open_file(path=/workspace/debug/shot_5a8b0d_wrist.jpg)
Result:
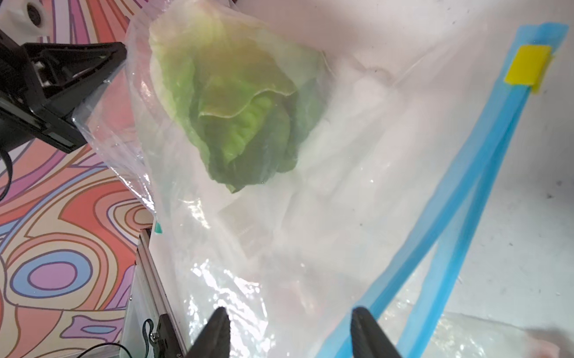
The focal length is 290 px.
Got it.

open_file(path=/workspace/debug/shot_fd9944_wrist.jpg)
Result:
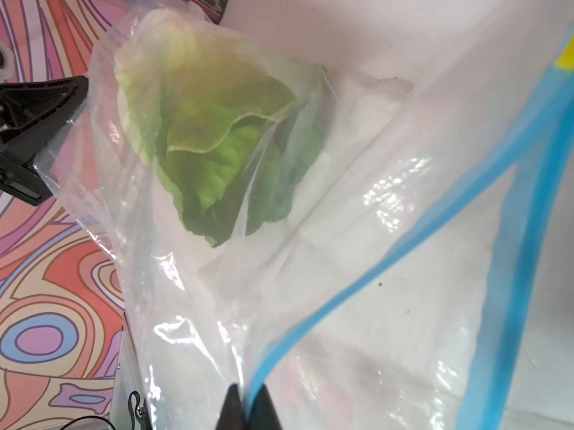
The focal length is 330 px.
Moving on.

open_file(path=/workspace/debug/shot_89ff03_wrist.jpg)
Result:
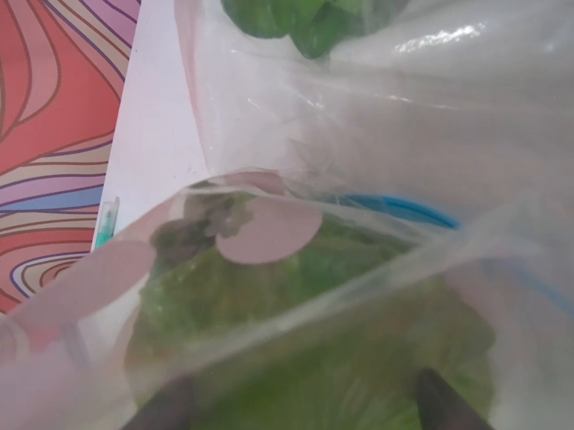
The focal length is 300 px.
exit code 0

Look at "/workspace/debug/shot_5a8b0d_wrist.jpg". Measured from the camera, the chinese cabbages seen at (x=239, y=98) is 18.5 cm away.
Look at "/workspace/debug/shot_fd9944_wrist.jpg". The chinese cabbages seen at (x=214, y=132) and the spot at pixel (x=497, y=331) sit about 14.2 cm from each other.
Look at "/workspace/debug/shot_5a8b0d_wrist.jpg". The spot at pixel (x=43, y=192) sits 49.9 cm from the camera.
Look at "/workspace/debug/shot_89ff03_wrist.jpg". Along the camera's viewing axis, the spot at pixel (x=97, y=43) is 39.9 cm out.
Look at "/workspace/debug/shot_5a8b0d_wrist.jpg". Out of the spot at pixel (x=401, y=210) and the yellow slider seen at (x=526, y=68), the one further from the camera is the spot at pixel (x=401, y=210).
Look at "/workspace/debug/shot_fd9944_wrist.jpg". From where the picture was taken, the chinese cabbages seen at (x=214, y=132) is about 16.7 cm away.
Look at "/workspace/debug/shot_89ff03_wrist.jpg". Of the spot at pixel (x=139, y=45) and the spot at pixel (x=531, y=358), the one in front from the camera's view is the spot at pixel (x=531, y=358).
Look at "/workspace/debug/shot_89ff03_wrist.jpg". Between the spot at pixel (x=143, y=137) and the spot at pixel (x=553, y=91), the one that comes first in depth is the spot at pixel (x=553, y=91).
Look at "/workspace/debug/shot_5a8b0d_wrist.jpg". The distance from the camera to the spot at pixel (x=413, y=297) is 17.2 cm.
